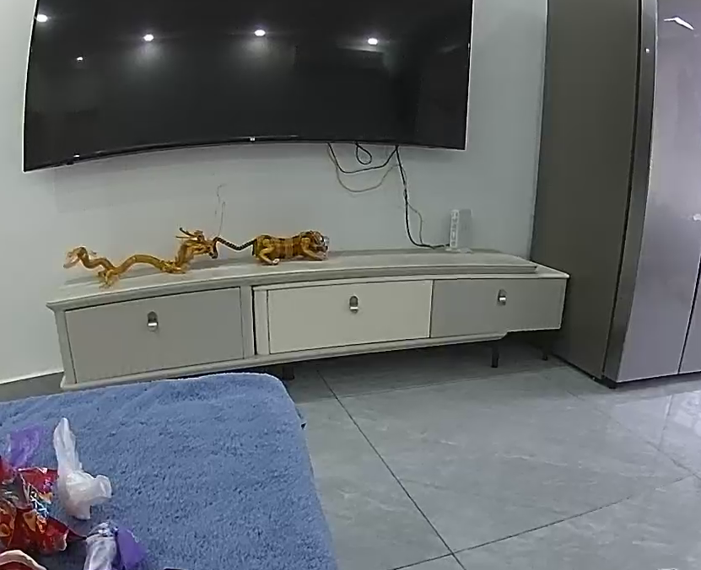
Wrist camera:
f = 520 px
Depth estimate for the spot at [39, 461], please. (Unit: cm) 41.7
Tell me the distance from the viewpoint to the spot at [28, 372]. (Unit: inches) 65.6
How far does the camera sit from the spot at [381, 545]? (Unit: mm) 954
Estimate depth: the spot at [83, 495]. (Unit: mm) 326
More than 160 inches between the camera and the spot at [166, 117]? No.
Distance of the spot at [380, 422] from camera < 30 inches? No.
